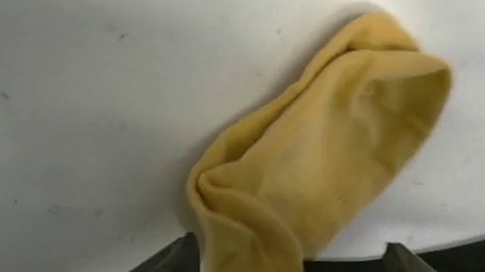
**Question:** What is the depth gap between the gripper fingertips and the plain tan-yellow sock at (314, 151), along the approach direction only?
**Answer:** 2.3 inches.

